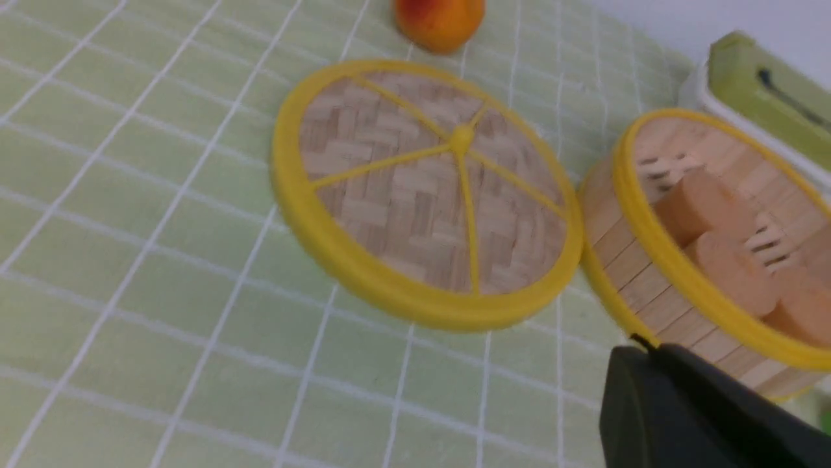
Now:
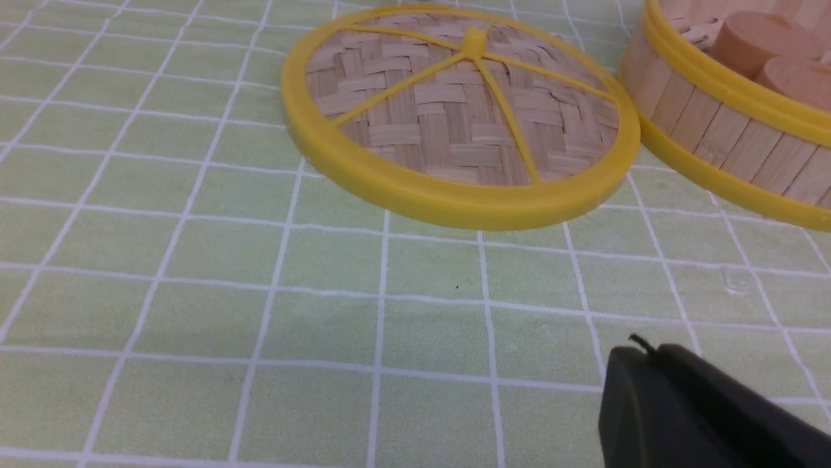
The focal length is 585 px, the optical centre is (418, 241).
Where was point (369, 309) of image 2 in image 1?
[291, 386]
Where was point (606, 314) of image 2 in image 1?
[495, 435]
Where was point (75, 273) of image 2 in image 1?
[33, 284]
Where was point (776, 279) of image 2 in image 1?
hidden
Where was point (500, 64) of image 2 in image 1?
[478, 163]
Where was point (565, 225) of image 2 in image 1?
[489, 335]
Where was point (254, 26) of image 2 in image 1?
[267, 42]
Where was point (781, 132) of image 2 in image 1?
[691, 306]
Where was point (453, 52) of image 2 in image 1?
[440, 141]
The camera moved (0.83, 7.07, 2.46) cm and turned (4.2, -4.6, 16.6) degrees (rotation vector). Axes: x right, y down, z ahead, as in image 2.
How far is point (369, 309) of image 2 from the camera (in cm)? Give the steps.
In image 1: (291, 386)
Lens distortion: small
Corrected for the turn = (291, 386) rotated by (-4.2, 4.6, -16.6) degrees = (390, 454)
Disparity in y = 454 - 309 = 145 px
Pixels from centre = 454 - 241 = 213 px
Depth = (focal length * move down - pixels from centre * move ahead) / disparity = (585 * 7.07 - 213 * 2.46) / 145 = (4135.95 - 523.98) / 145 = 3611.97 / 145 = 24.9 cm
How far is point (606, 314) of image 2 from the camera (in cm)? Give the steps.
In image 1: (495, 435)
Lens distortion: small
Corrected for the turn = (495, 435) rotated by (-4.2, 4.6, -16.6) degrees = (607, 449)
Disparity in y = 449 - 314 = 135 px
Pixels from centre = 449 - 241 = 208 px
Depth = (focal length * move down - pixels from centre * move ahead) / disparity = (585 * 7.07 - 208 * 2.46) / 135 = (4135.95 - 511.68) / 135 = 3624.27 / 135 = 26.8 cm
